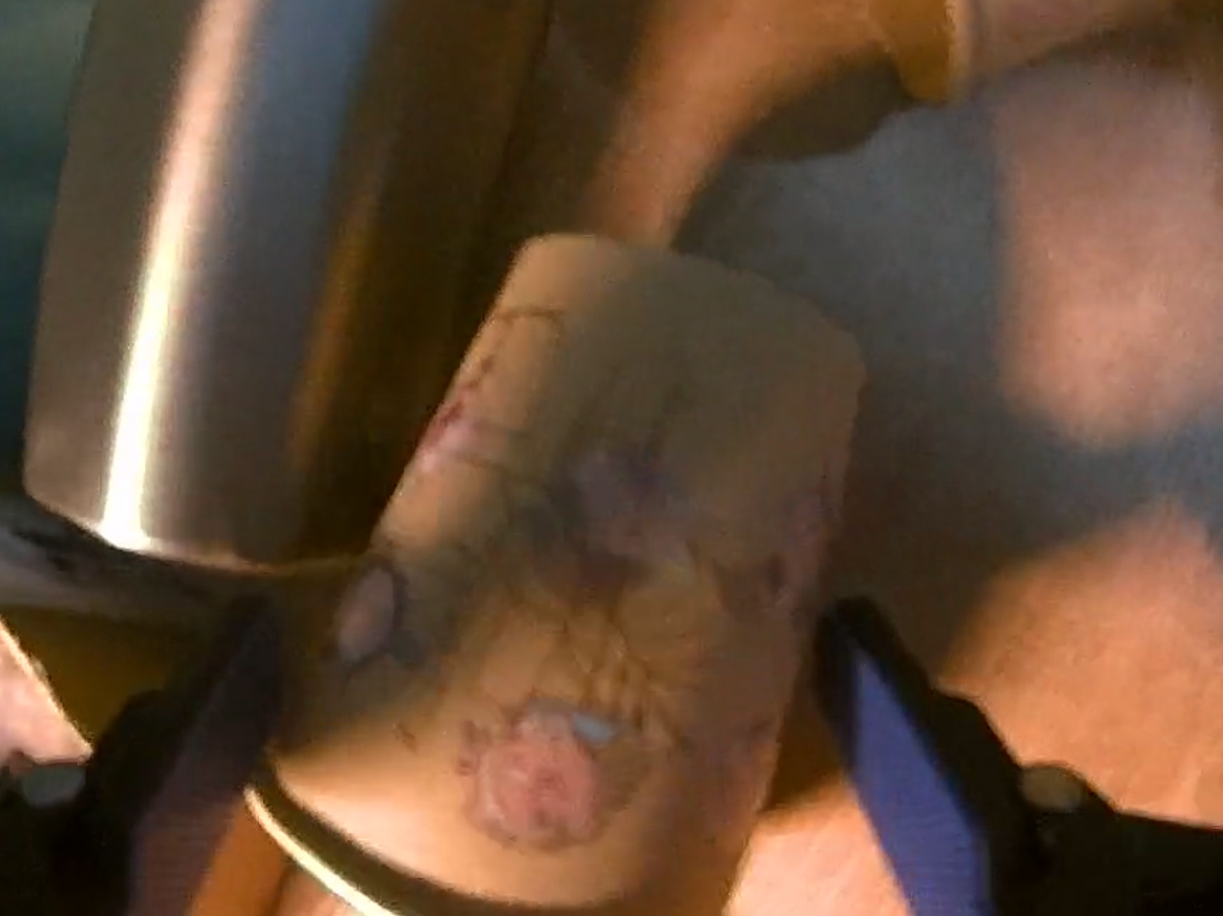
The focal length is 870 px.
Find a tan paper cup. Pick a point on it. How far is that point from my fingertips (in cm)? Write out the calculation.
Where the fingertips would meet: pixel (543, 619), depth ≈ 13.1 cm
Tan paper cup: pixel (531, 743), depth ≈ 8.5 cm
Ahead = object depth - fingertip depth = 8.5 - 13.1 = -4.6 cm
Right of the fingertips ≈ -0.1 cm
Down from the fingertips ≈ 0.1 cm
Total distance = √(ahead² + right² + down²) = √((-4.6)² + (-0.1)² + 0.1²) = 4.6 cm
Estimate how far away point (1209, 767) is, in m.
0.099
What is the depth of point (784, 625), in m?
0.102
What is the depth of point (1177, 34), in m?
0.120
